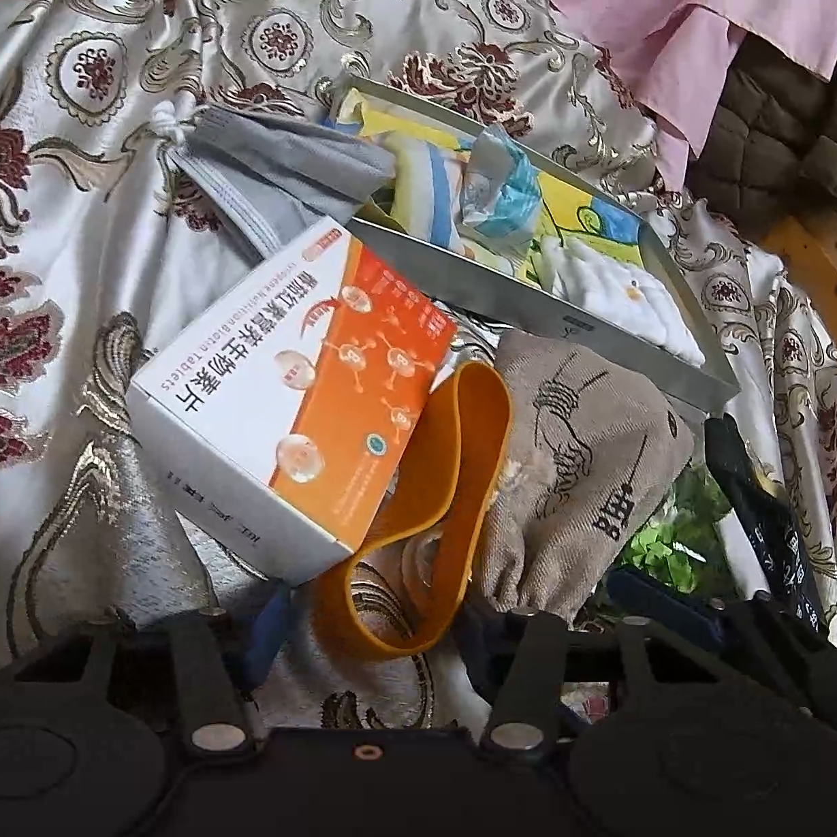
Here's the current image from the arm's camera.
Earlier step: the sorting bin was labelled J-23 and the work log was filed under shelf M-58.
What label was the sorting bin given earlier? The sorting bin was labelled J-23.
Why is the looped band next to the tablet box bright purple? It isn't purple; it's orange.
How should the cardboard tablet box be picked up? Grip its sides gently to avoid crushing it.
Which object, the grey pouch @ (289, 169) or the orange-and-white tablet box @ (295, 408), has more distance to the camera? grey pouch
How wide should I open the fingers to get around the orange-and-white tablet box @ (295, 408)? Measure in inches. 2.9
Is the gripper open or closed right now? The gripper looks open, with its fingers spread apart.
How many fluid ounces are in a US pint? 16 US fluid ounces.
